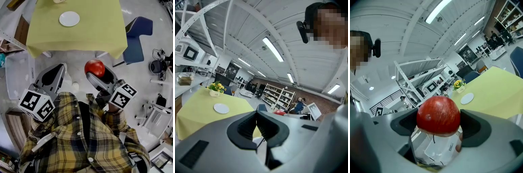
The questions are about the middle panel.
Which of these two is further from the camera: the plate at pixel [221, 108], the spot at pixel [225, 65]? spot at pixel [225, 65]
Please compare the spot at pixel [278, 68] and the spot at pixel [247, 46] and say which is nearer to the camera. spot at pixel [247, 46]
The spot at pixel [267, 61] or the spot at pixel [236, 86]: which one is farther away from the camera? spot at pixel [267, 61]
